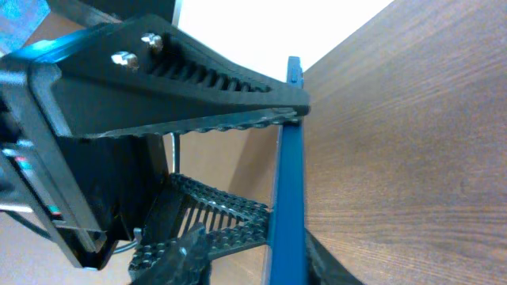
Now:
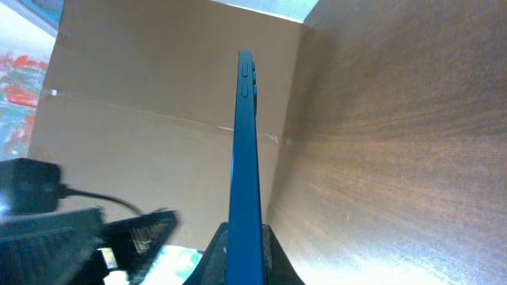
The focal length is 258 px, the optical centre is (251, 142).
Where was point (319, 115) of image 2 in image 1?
[259, 198]
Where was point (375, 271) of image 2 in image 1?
out of view
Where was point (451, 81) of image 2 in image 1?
[363, 194]
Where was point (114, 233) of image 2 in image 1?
moved
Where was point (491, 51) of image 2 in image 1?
[388, 177]
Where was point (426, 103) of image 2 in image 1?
[345, 207]
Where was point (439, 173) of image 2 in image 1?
[351, 271]
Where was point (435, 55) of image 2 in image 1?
[353, 169]
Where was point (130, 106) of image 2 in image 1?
hidden
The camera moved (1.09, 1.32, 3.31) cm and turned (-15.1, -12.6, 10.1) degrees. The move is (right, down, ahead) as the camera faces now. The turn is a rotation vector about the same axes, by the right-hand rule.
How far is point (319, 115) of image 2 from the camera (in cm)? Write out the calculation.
In image 1: (259, 198)
Lens distortion: small
With the camera's turn undone = (259, 198) rotated by (15.1, 12.6, -10.1) degrees = (320, 123)
Shift in y = 123 - 115 = 8 px, too small to triangulate
Depth by eye ≈ 57.7 cm
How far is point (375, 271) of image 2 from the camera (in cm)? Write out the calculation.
In image 1: out of view, so can't triangulate
Depth by eye ≈ 31.4 cm
